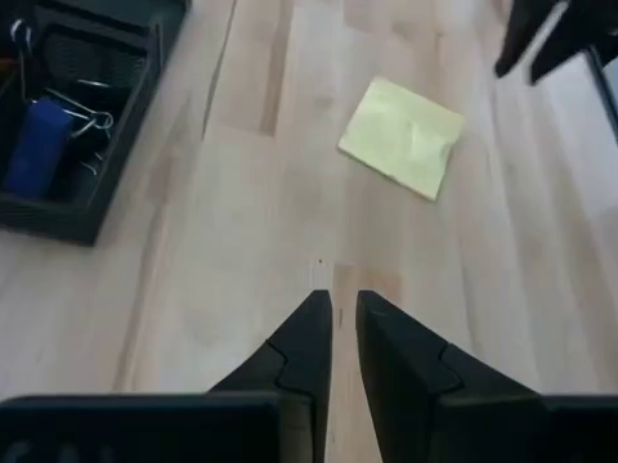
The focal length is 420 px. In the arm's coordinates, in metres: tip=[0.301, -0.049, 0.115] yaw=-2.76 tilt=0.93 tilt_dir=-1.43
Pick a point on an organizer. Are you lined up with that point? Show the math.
Organizer: at (21, 211)
Where the gripper would land, going straight down: (257, 390)
Offset right in the picture ≈ -0.114 m
Offset up in the picture ≈ 0.061 m
Picture right, in the arm's axes = (cos(yaw), sin(yaw)) = (cos(-2.76), sin(-2.76)) = (-0.928, -0.372)
Picture up, in the arm's axes = (-sin(yaw), cos(yaw)) = (0.372, -0.928)
Move = offset right × picture right + offset up × picture up = -0.114 × (-0.928, -0.372) + 0.061 × (0.372, -0.928) = (0.128, -0.014) m
New position = tip + move = (0.301, -0.049) + (0.128, -0.014) = (0.429, -0.063) m
Length of the move = √(0.128² + (-0.014)²) = 0.129 m
Lined up (within 0.02 m)? 0.129 ≥ 0.02, so no
